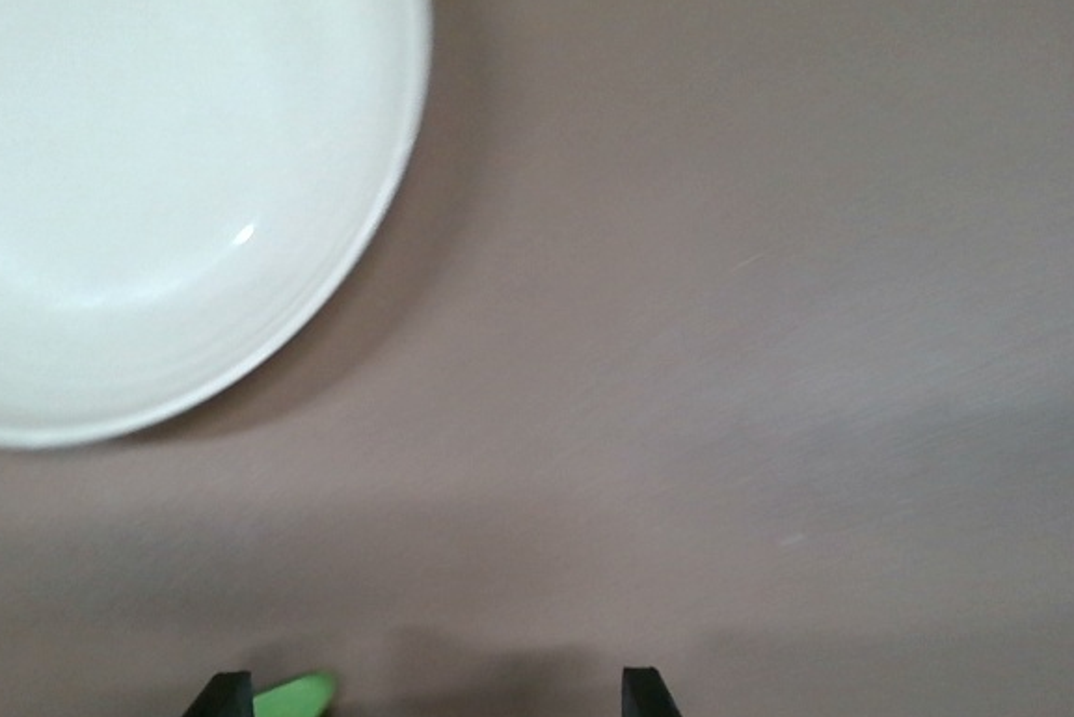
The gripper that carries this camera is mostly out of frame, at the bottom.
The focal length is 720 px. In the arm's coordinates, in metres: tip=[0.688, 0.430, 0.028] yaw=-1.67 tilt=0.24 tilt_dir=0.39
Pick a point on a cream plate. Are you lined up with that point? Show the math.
Cream plate: at (142, 168)
Where the gripper would land: (456, 661)
Error right in the picture ≈ -0.092 m
Error up in the picture ≈ 0.142 m
Picture right, in the arm's axes = (cos(yaw), sin(yaw)) = (cos(-1.67), sin(-1.67)) = (-0.099, -0.995)
Picture up, in the arm's axes = (-sin(yaw), cos(yaw)) = (0.995, -0.099)
Move = error right × picture right + error up × picture up = -0.092 × (-0.099, -0.995) + 0.142 × (0.995, -0.099) = (0.150, 0.077) m
New position = tip + move = (0.688, 0.430) + (0.150, 0.077) = (0.838, 0.507) m
Distance to move = √(0.150² + 0.077²) = 0.169 m
Lined up (within 0.02 m)? 0.169 ≥ 0.02, so no
